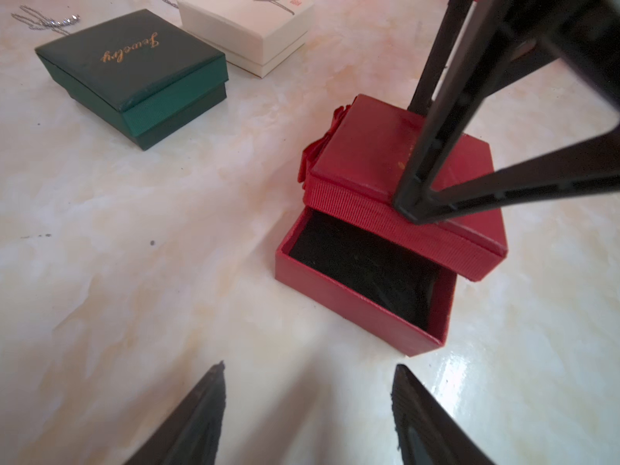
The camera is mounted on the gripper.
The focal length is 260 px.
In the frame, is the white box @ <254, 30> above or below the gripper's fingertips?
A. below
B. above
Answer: B.
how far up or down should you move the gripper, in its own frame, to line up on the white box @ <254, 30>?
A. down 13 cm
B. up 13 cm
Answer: B.
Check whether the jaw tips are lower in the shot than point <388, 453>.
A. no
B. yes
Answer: A.
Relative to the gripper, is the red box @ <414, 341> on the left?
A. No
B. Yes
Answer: A.
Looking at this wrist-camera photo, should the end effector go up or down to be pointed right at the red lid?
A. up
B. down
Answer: A.
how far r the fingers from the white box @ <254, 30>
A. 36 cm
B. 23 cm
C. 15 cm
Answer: B.
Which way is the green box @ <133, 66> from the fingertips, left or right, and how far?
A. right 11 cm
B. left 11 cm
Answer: B.
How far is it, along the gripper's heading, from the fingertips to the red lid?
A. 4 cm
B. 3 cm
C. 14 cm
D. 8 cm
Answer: A.
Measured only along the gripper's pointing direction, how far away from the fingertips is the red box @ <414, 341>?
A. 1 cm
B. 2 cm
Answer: B.
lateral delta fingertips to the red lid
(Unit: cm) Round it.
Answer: Right 2 cm.
